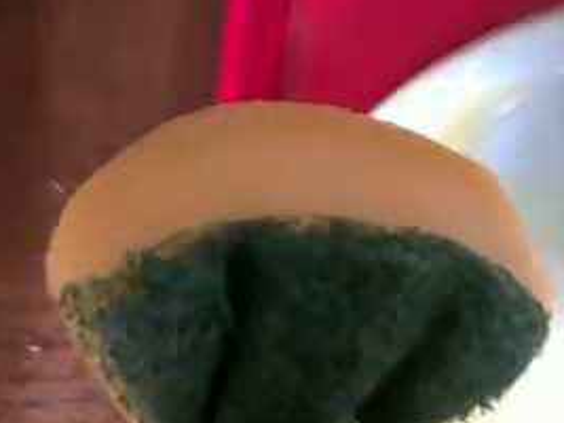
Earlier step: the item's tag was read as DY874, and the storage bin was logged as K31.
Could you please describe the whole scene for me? A sponge with a smooth orange-tan layer and a rough dark green layer fills much of the view, close to the camera. Behind it are a dark reddish-brown surface, something bright red or pink, and part of a shiny white rounded object on the right. The background is rather blurry.
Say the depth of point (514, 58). roughly 0.158 m
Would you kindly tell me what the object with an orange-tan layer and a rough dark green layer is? A scrubbing sponge.
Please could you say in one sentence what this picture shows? The picture shows a close-up of a two-layered sponge in front of a brown surface, a red area and a rounded white object.
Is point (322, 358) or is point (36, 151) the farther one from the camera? point (36, 151)
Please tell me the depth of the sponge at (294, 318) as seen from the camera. roughly 0.066 m
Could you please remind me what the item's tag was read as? The item's tag was read as DY874.
